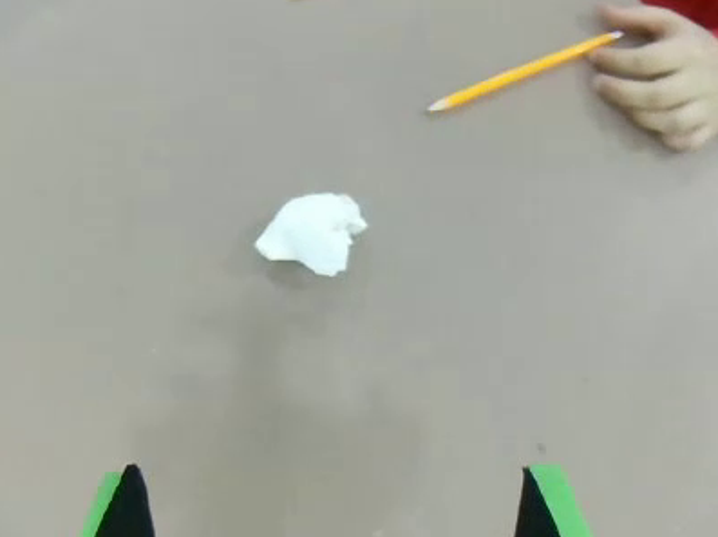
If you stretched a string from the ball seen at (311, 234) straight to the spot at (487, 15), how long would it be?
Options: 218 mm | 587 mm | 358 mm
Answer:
218 mm
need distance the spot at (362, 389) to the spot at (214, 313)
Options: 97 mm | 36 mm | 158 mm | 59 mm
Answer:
97 mm
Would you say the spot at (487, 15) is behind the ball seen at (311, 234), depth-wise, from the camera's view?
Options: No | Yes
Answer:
Yes
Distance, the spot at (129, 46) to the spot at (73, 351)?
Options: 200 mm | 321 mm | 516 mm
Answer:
200 mm
